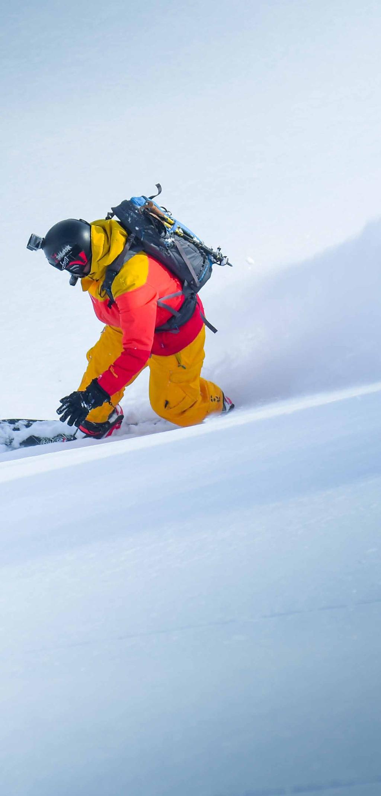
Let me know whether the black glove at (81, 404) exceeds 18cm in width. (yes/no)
no
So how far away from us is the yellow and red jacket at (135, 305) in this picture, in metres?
4.218m
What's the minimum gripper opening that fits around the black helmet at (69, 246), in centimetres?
22.3cm
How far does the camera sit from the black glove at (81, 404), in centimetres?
435.4cm
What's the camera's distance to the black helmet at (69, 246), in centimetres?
419.5cm
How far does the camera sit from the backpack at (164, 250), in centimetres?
446.3cm
